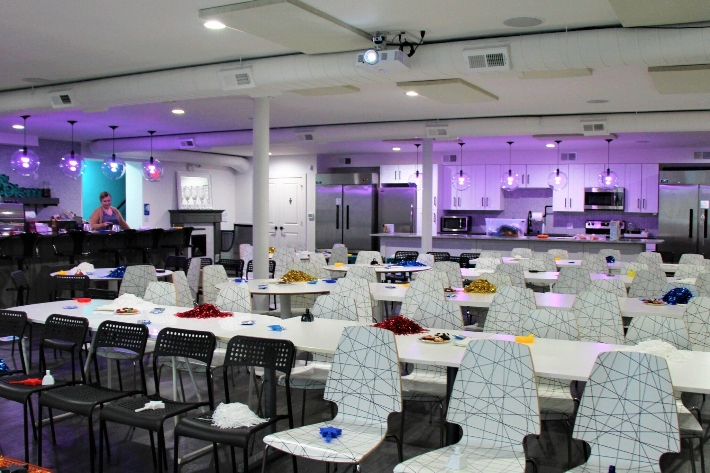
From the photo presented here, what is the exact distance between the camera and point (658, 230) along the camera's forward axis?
13.3m

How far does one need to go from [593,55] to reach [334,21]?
85.1 inches

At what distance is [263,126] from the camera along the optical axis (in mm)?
8189

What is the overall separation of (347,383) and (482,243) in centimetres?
980

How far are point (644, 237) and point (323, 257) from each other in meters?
7.52

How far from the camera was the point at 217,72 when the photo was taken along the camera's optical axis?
6.75m

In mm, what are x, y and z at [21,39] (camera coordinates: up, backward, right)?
(1831, -5895, -3099)

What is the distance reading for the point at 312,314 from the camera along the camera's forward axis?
17.1 feet

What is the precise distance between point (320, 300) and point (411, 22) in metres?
2.44

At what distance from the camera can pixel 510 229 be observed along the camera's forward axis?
13450 mm

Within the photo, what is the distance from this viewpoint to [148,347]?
570cm

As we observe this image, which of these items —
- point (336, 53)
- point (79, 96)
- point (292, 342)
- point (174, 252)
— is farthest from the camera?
point (174, 252)

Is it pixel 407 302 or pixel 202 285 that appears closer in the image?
pixel 407 302

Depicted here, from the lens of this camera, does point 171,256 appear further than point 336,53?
Yes

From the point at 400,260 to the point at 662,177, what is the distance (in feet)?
21.4

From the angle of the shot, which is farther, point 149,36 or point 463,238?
point 463,238

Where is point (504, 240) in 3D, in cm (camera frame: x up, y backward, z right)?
(-8, -1268, 306)

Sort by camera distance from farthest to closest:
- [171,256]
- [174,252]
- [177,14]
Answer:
[174,252] → [171,256] → [177,14]

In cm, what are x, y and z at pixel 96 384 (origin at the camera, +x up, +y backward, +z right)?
(-97, -406, -169)

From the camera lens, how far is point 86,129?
12.4 metres

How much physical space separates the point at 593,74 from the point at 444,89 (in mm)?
1627

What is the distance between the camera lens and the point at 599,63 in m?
5.28

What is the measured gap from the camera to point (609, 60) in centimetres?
523
